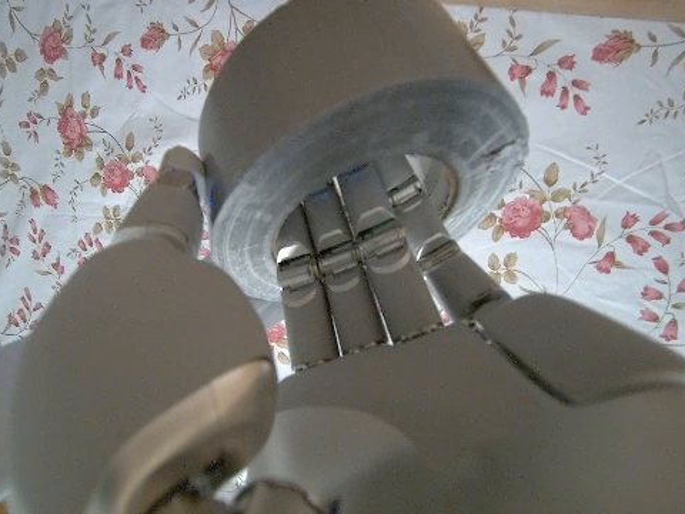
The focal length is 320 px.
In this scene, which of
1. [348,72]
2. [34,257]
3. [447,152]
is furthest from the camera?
[34,257]

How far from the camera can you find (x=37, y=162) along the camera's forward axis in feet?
1.562

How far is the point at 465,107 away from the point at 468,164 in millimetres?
21

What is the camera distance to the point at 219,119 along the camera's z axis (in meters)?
0.094

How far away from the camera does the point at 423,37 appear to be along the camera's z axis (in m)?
0.088

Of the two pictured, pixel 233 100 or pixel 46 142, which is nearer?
pixel 233 100

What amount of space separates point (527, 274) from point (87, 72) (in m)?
0.704

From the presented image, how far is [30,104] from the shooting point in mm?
464

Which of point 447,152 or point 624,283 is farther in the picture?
point 624,283

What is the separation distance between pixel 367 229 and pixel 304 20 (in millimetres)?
57

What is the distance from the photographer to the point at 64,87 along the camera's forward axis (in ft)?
1.499

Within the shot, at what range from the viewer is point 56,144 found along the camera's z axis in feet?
1.543

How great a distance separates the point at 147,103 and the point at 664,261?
0.724 metres

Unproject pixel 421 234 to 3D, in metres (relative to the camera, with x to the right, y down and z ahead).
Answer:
(0.025, -0.007, 0.110)

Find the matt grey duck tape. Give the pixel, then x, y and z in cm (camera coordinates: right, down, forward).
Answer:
(336, 136), at (-0.2, -2.9, 8.6)

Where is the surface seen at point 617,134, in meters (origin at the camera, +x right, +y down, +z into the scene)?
(0.323, -0.134, 0.443)

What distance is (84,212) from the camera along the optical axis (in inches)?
18.98

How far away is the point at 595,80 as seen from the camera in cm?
43.6
